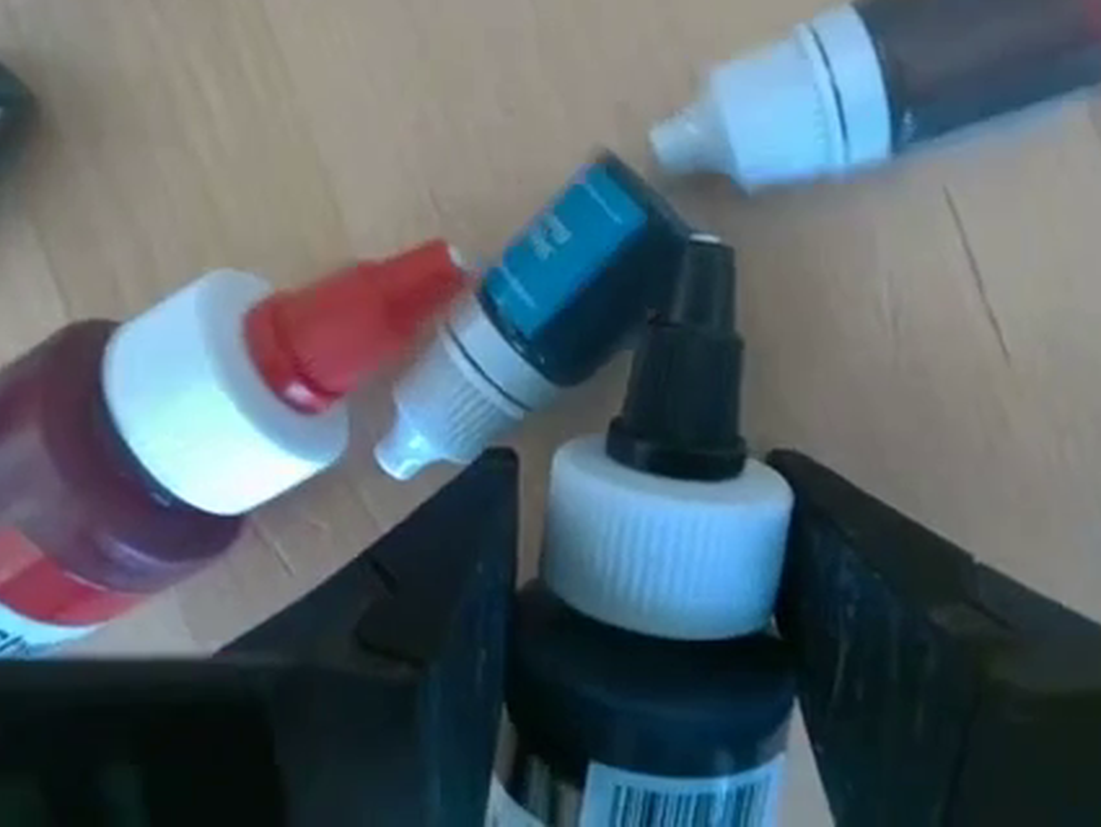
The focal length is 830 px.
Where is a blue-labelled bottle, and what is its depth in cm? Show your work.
Location: (550, 317)
Edge pixels: (477, 287), (574, 384)
Size in the image = √((574 - 477)² + (384 - 287)²) = 137 px
Real size ≈ 1.5 cm
Distance = focal length · real size / size in the image = 830 · 1.5 / 137 = 9.1 cm
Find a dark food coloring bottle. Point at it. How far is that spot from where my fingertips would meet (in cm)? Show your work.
Where the fingertips would meet: pixel (643, 501), depth ≈ 10.9 cm
Dark food coloring bottle: pixel (648, 662), depth ≈ 7.7 cm
Forward = object depth - fingertip depth = 7.7 - 10.9 = -3.2 cm
Right of the fingertips ≈ -0.3 cm
Down from the fingertips ≈ 1.0 cm
Straight-line distance = √(forward² + right² + down²) = √((-3.2)² + (-0.3)² + 1.0²) = 3.4 cm
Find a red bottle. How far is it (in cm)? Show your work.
Location: (55, 501)
Edge pixels: (27, 352), (178, 579)
Size in the image = √((178 - 27)² + (579 - 352)²) = 273 px
Real size ≈ 2.9 cm
Distance = focal length · real size / size in the image = 830 · 2.9 / 273 = 8.8 cm
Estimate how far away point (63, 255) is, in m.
0.121
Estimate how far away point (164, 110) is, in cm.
11.6
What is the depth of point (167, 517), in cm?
8.7
